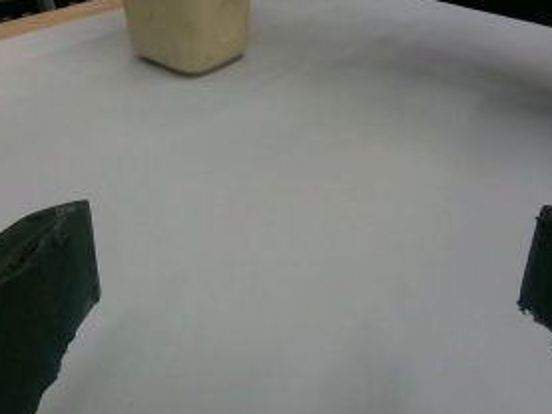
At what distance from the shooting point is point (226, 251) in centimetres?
21.2

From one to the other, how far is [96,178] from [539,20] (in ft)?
1.952

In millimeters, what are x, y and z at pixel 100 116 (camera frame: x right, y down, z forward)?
(-121, -63, 295)

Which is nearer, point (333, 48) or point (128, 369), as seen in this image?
point (128, 369)

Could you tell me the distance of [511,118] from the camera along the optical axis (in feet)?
1.111

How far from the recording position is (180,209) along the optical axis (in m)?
0.231

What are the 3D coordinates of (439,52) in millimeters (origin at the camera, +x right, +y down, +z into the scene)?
(163, -155, 432)

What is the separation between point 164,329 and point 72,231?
0.107 metres

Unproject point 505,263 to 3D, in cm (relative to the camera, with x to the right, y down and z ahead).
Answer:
(11.6, 2.9, 22.1)

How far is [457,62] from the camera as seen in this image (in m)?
0.415

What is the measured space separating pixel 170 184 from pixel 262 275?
0.083 meters

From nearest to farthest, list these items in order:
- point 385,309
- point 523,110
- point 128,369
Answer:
point 128,369
point 385,309
point 523,110

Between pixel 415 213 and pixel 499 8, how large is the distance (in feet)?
1.602

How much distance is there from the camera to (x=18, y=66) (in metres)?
0.343

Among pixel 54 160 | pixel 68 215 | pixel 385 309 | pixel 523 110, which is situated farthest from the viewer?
pixel 523 110

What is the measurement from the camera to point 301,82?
357 millimetres

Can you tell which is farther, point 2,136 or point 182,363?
point 2,136

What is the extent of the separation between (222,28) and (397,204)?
0.652 ft

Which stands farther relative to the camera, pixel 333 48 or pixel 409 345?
pixel 333 48

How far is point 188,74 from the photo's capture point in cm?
35.3

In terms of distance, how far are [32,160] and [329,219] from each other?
0.583 feet

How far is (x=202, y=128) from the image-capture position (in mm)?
294

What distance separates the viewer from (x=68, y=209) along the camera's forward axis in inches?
3.17
